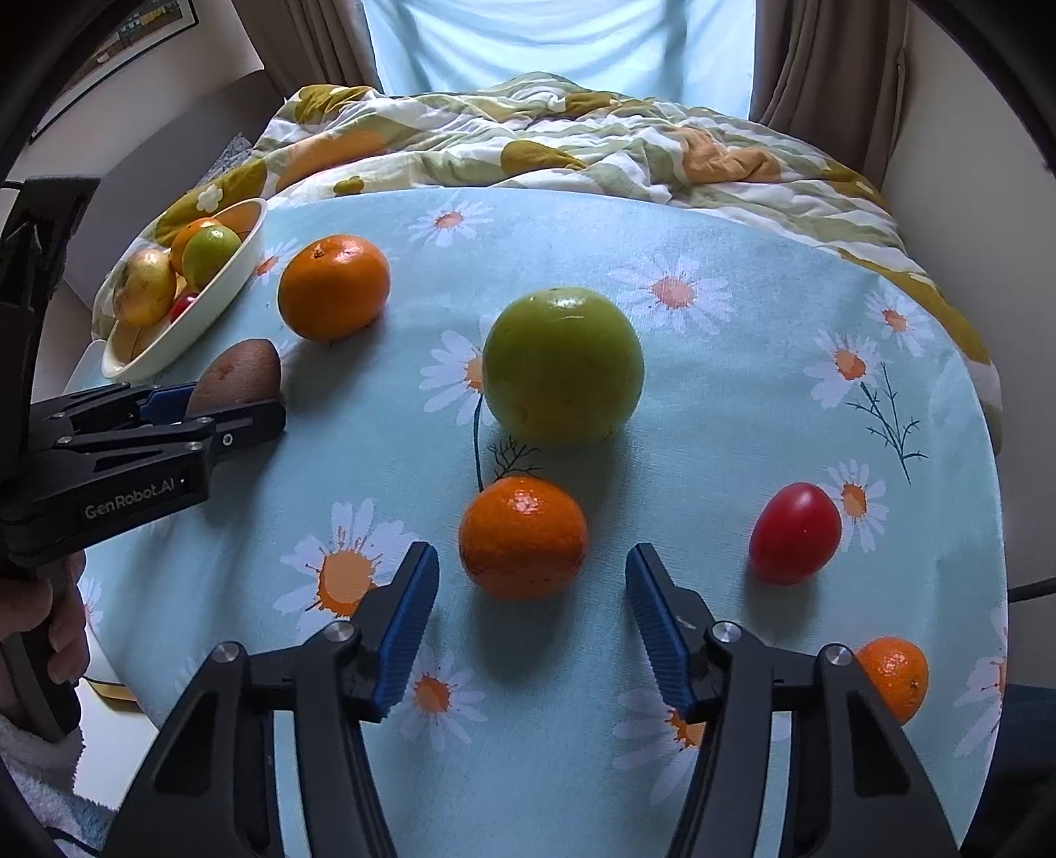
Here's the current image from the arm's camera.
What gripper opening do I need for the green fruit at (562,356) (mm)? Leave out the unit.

50

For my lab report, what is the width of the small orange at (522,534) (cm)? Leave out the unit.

3.6

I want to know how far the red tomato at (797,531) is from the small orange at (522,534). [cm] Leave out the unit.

8.4

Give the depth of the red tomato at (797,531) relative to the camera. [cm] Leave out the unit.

10.2

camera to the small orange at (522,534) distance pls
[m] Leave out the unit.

0.103

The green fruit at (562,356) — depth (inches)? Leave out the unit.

4.4

